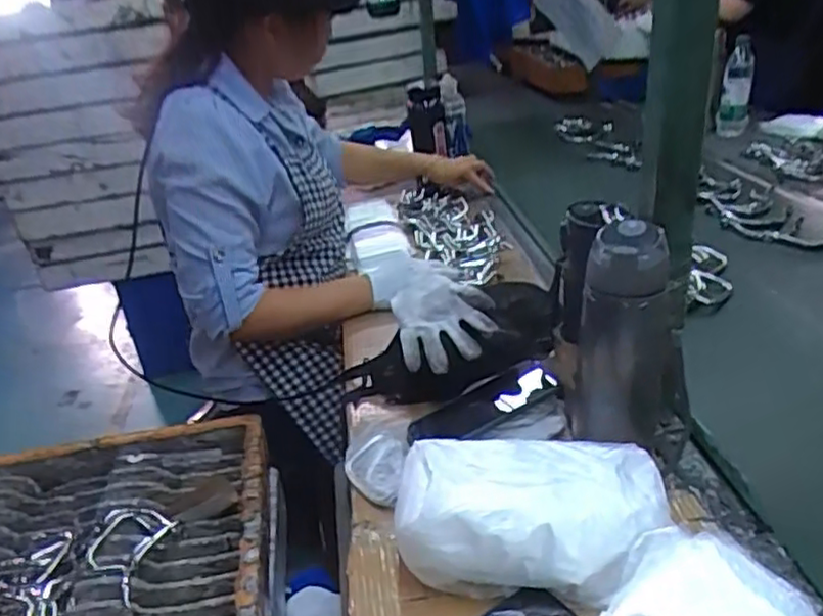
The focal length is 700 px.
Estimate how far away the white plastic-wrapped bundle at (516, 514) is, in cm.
58.6
